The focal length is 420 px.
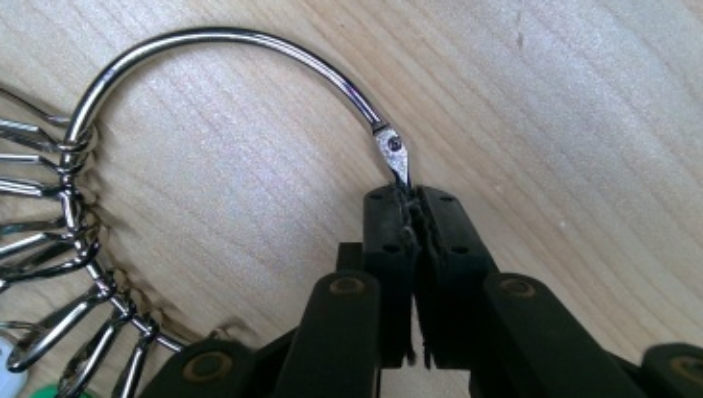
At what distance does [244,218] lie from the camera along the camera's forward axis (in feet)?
0.369

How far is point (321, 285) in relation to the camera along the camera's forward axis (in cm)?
7.3

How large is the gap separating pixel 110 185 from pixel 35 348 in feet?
0.169

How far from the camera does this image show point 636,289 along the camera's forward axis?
11.2cm

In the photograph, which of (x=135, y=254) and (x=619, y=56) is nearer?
(x=619, y=56)

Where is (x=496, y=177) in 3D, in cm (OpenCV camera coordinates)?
(3.7, -0.5, 10.5)

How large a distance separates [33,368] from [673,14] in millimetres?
193

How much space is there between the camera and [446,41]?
9.7 cm

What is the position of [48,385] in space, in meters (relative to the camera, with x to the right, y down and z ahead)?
(-0.090, 0.056, 0.127)

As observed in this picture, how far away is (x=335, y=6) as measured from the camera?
0.097m

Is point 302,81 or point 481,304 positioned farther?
point 302,81

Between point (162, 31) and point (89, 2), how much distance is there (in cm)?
1.7

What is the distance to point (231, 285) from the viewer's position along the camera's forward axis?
0.119 metres

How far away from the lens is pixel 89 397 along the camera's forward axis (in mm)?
126

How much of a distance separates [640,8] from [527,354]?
0.283 ft

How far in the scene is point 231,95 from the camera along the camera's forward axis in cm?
10.4

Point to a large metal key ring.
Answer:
(244, 64)
